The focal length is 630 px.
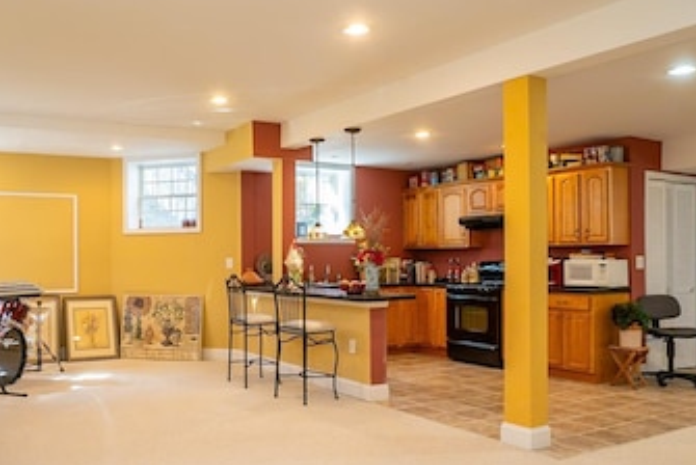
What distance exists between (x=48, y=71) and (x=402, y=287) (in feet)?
18.6

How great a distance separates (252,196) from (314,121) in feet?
6.35

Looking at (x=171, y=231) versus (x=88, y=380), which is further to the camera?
(x=171, y=231)

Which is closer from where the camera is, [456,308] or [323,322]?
[323,322]

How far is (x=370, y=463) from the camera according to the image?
3.83 metres

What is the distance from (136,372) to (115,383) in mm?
602

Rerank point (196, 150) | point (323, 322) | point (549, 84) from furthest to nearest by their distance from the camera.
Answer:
point (196, 150) → point (323, 322) → point (549, 84)

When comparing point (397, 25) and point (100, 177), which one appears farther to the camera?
point (100, 177)

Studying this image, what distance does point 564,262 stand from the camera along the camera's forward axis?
7549 millimetres

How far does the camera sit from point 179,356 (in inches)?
293

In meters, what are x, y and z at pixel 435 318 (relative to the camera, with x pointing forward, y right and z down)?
(8.67, 1.11, 1.16)

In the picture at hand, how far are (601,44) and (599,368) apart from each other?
4.00 m

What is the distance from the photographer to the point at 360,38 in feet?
13.9

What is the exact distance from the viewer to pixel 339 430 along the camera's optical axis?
4545 millimetres

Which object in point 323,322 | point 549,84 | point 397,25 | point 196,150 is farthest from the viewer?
point 196,150

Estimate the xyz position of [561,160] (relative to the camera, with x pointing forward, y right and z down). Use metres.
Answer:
(7.64, 2.35, -0.79)

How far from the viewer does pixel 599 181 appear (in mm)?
7289

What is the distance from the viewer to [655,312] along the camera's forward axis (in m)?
7.13

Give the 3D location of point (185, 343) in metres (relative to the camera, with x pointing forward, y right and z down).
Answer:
(7.50, -2.01, 1.37)

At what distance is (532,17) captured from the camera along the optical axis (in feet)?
13.3

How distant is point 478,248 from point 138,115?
486 centimetres

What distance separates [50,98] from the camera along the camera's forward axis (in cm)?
534

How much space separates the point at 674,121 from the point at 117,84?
5.28 metres
